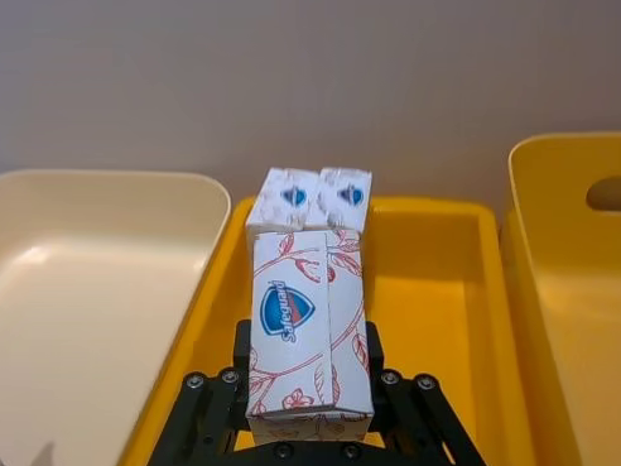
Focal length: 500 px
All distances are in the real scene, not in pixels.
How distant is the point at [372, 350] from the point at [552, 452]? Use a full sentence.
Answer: The distance of the point at [552, 452] from the point at [372, 350] is about 10.2 cm.
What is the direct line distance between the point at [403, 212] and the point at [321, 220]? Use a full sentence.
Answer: Taking depth into account, the point at [403, 212] and the point at [321, 220] are 8.4 cm apart.
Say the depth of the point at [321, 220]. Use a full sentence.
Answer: The photo places the point at [321, 220] at a depth of 29.3 cm.
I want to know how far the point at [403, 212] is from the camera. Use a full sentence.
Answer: The distance between the lens and the point at [403, 212] is 35.3 cm.
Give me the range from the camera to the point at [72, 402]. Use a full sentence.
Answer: From the viewpoint of this photo, the point at [72, 402] is 32.9 cm away.
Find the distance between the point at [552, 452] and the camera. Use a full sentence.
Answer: From the viewpoint of this photo, the point at [552, 452] is 19.9 cm away.
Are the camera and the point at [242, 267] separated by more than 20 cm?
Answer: yep
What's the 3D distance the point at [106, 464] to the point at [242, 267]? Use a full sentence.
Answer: The distance from the point at [106, 464] to the point at [242, 267] is 15.1 cm.
